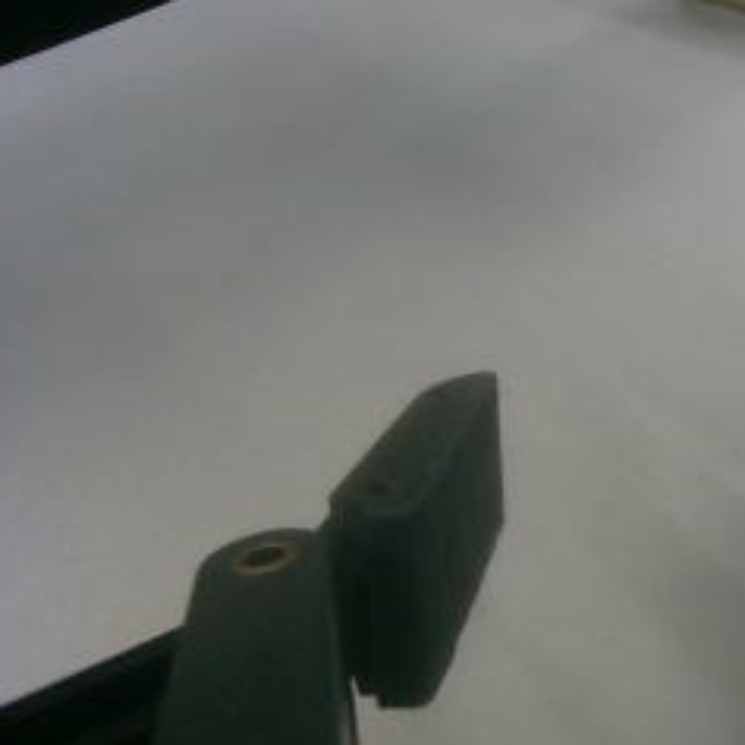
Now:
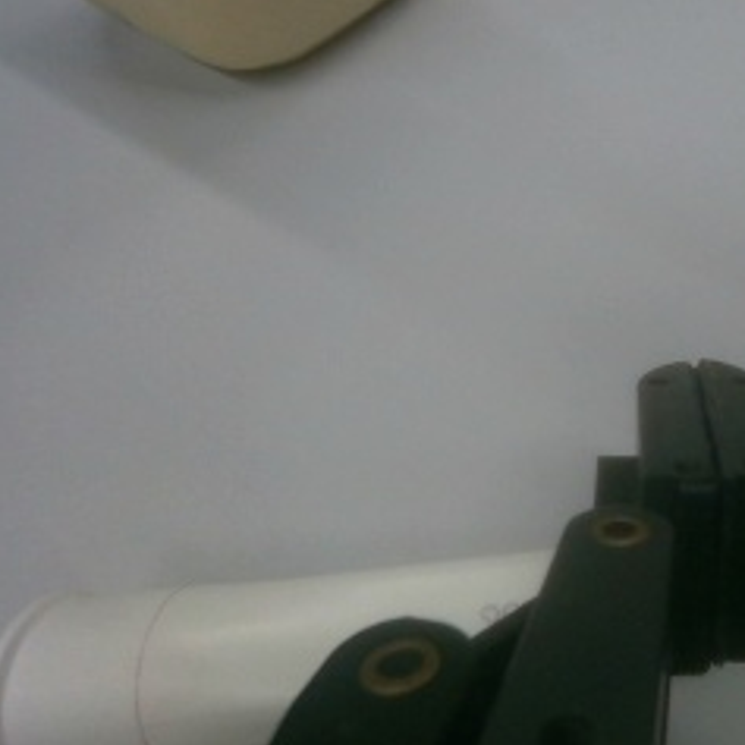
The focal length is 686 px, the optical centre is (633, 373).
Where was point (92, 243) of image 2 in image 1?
[722, 105]
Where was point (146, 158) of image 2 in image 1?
[738, 64]
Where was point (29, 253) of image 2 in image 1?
[684, 110]
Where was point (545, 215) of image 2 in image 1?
out of view
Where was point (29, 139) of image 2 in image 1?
[658, 58]
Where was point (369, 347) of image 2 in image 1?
out of view
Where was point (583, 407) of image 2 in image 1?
out of view
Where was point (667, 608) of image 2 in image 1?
on the gripper
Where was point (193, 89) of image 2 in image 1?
out of view
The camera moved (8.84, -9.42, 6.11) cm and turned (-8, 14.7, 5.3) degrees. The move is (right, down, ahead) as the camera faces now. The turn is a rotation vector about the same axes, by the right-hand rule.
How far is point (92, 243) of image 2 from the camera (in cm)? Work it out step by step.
Same point in image 1: (722, 105)
Lens distortion: small
Corrected for the turn = (722, 105) rotated by (8, -14.7, -5.3) degrees = (513, -14)
Shift in x = 513 - 92 = 421 px
Pixels from centre = 513 - 633 = -120 px
Depth = (focal length * move right - pixels from centre * move ahead) / shift = (686 * 8.84 - (-120) * 6.11) / 421 = (6064.24 - (-733.2)) / 421 = 6797.44 / 421 = 16.1 cm
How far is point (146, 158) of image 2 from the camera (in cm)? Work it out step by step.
Same point in image 1: (738, 64)
Lens distortion: small
Corrected for the turn = (738, 64) rotated by (8, -14.7, -5.3) degrees = (526, -60)
Shift in x = 526 - 146 = 380 px
Pixels from centre = 526 - 633 = -107 px
Depth = (focal length * move right - pixels from centre * move ahead) / shift = (686 * 8.84 - (-107) * 6.11) / 380 = (6064.24 - (-653.77)) / 380 = 6718.01 / 380 = 17.7 cm
